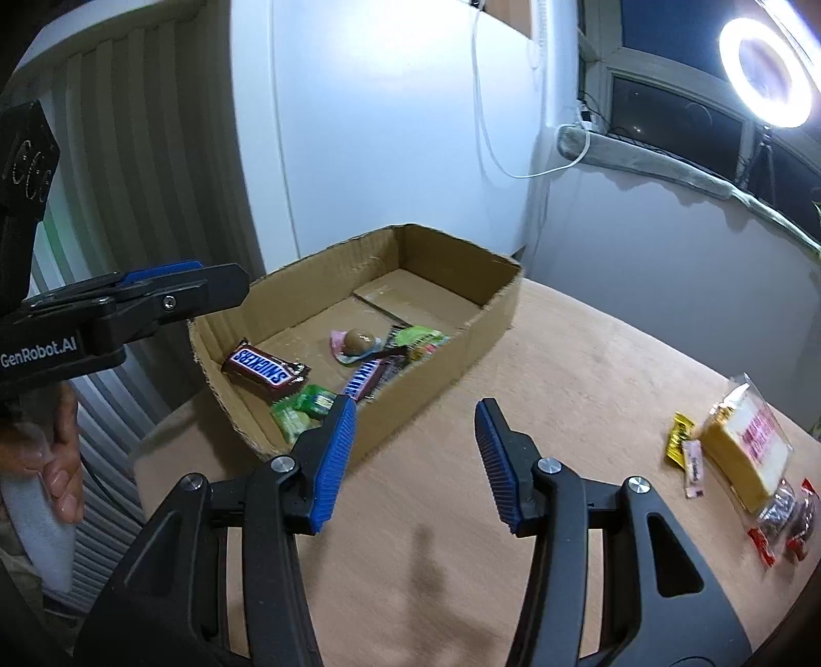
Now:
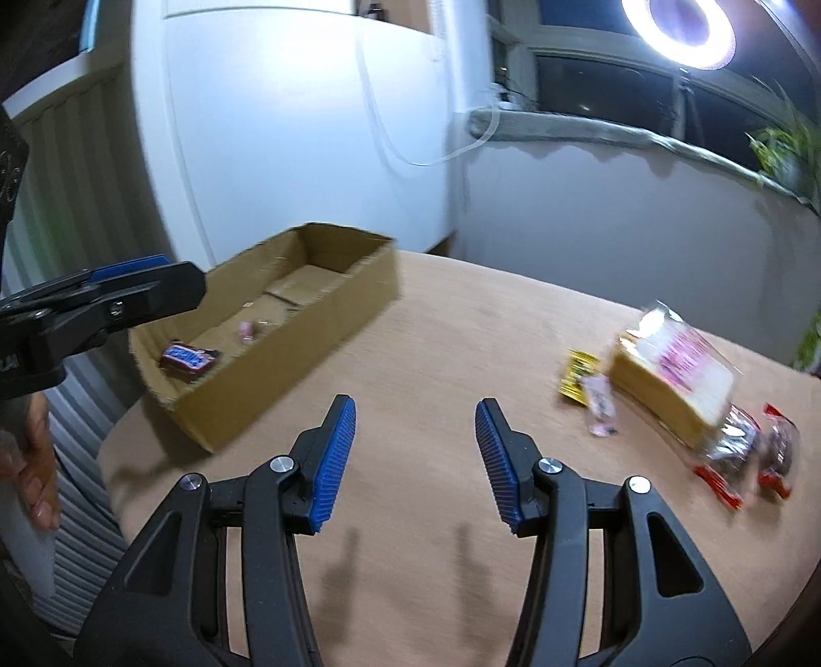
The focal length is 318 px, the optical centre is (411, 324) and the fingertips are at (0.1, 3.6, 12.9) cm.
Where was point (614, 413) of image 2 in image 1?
[702, 477]
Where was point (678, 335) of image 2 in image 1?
[757, 410]
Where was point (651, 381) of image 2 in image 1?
[736, 452]
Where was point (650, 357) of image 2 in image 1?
[738, 430]
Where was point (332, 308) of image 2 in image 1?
[466, 341]
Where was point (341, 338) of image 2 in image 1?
[459, 371]
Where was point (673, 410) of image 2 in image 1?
[745, 479]
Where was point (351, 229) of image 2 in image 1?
[465, 242]
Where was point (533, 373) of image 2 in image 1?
[645, 433]
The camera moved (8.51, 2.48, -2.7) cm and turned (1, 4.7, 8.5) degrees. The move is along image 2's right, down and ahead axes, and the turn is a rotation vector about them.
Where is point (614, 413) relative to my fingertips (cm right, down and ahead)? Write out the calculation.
Same point in image 1: (702, 477)
Lens distortion: too large to triangulate
Depth ≈ 19.3 cm
Right of the camera ≈ 15.0 cm
Down from the camera ≈ 6.6 cm
From the fingertips = (right, down, depth) - fingertips = (15.0, 6.6, 19.3) - (0.1, 3.6, 12.9) = (14.9, 3.0, 6.4) cm
Would the fingertips close on that exact spot? no
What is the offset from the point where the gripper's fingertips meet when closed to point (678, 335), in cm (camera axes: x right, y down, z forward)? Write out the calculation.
Same point in image 1: (757, 410)
Lens distortion: too large to triangulate
Depth ≈ 18.8 cm
Right of the camera ≈ 21.5 cm
Down from the camera ≈ 0.9 cm
From the fingertips = (right, down, depth) - fingertips = (21.5, 0.9, 18.8) - (0.1, 3.6, 12.9) = (21.4, -2.7, 5.9) cm
Would the fingertips close on that exact spot? no
